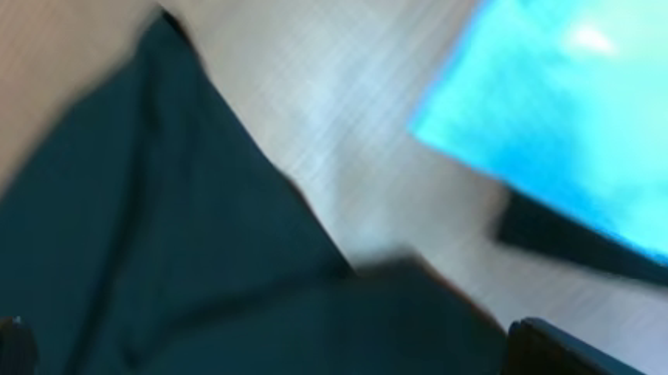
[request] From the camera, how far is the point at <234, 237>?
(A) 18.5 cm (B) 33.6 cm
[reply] B
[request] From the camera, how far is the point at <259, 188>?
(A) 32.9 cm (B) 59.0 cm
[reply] A
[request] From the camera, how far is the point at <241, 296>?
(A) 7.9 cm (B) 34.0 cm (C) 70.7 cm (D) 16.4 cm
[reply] B
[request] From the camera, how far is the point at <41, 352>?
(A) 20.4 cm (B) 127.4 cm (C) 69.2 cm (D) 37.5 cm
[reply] D
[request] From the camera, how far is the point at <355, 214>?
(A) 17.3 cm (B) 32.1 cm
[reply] B
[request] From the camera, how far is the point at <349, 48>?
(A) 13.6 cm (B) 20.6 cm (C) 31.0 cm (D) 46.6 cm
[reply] C
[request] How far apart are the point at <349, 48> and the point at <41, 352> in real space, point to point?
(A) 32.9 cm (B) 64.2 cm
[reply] A
